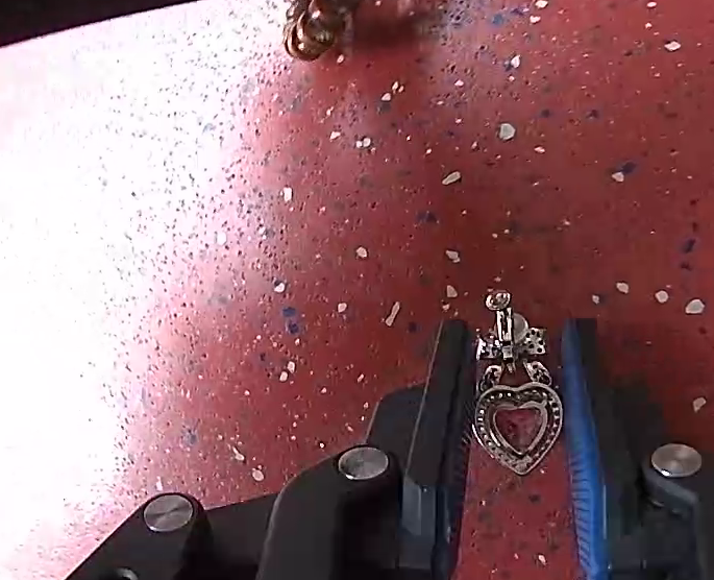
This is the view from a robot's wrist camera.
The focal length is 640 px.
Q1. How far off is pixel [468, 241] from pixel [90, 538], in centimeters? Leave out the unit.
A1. 16.4

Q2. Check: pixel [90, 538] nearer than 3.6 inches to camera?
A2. no

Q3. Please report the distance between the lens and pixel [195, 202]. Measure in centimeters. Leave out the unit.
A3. 19.0

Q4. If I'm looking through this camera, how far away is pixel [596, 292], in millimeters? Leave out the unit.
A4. 137

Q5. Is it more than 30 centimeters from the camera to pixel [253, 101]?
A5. no

